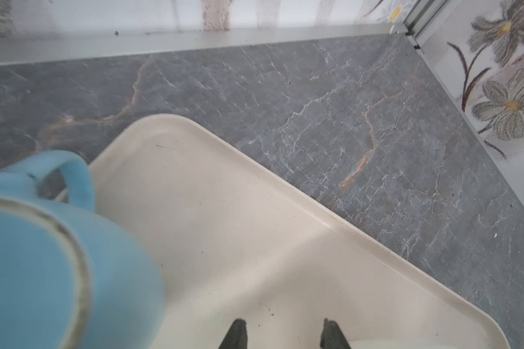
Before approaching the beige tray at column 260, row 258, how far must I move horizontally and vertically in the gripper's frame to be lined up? Left: 18 millimetres, down: 40 millimetres.
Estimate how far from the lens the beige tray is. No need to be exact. 189 millimetres.
